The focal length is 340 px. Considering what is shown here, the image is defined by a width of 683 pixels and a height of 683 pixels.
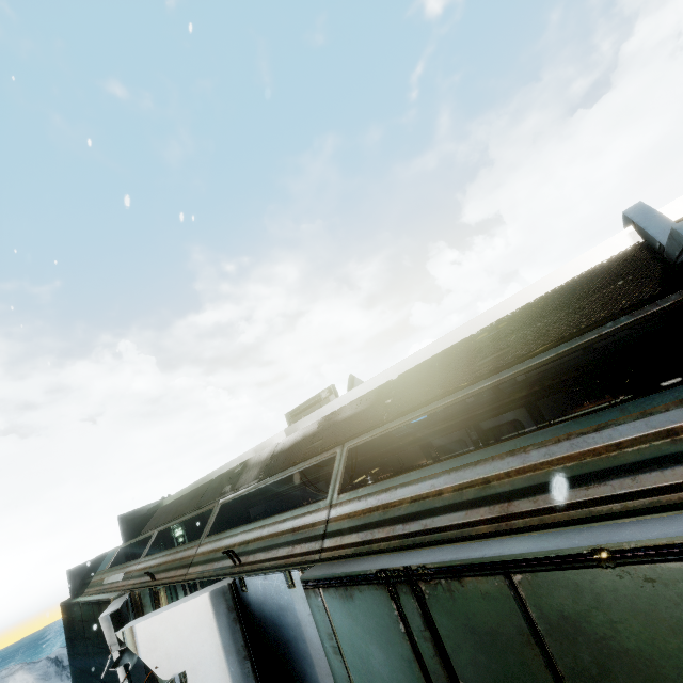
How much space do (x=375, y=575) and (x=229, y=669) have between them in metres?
2.81

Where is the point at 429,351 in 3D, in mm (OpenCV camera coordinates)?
(1435, 165, 5566)

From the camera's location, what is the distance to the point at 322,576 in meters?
2.94

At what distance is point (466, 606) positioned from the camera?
210cm

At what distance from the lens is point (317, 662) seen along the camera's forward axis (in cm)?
328

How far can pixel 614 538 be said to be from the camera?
164cm

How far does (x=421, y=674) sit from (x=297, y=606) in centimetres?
152

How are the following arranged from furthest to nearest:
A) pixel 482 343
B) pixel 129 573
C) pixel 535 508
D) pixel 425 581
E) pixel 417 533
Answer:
pixel 129 573 → pixel 482 343 → pixel 417 533 → pixel 425 581 → pixel 535 508

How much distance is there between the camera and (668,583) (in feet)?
4.89

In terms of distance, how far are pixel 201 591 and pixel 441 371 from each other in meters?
4.19

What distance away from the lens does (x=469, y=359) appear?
14.7 feet

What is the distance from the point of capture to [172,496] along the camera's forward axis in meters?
12.7

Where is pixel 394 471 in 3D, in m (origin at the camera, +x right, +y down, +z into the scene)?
(1.93, 4.74, 12.48)

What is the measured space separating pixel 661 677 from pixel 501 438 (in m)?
9.17

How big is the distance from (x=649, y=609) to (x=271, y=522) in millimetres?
3927

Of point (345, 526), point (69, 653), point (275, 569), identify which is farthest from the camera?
point (69, 653)

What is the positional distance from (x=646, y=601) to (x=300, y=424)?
666 centimetres

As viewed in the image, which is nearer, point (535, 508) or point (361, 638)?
point (535, 508)

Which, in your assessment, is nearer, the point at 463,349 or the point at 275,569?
the point at 275,569

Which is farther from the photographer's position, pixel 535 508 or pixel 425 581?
pixel 425 581

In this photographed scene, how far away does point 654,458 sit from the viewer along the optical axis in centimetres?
183

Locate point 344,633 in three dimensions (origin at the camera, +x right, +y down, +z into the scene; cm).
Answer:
(2, 240, 281)

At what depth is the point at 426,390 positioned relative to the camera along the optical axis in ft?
15.5
